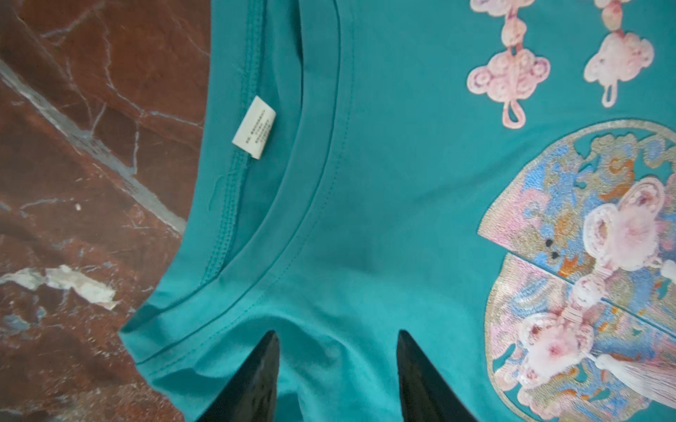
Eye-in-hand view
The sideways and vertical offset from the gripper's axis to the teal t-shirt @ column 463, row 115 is 5.9 centimetres right and 7.6 centimetres up.
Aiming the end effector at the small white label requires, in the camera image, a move up.
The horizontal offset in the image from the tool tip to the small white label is 3.5 centimetres left.
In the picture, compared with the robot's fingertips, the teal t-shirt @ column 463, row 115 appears higher.
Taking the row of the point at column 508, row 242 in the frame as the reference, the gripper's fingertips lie below it.
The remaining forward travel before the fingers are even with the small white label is 4.3 centimetres.
